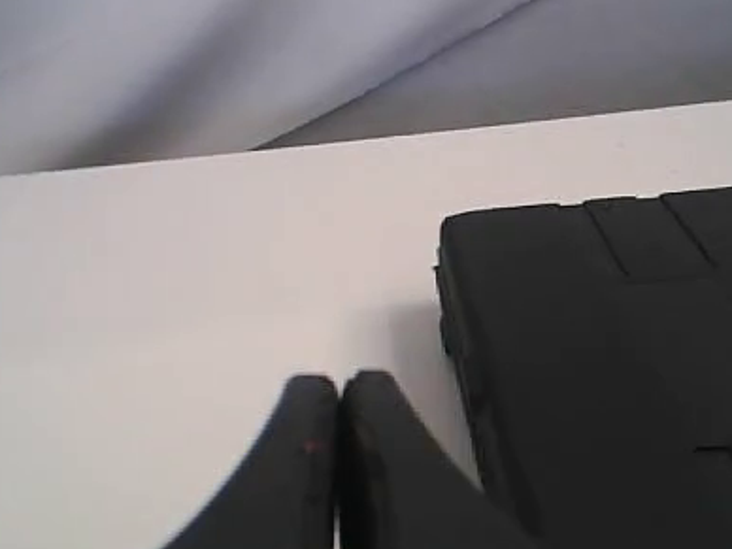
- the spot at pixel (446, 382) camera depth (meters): 0.440
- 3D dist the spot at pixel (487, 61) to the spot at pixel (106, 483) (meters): 0.670
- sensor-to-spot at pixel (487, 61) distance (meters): 0.946
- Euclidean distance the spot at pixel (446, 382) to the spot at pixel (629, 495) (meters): 0.149
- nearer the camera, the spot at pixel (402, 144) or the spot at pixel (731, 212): spot at pixel (731, 212)
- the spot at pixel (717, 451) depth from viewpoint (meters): 0.313
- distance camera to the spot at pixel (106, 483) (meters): 0.399
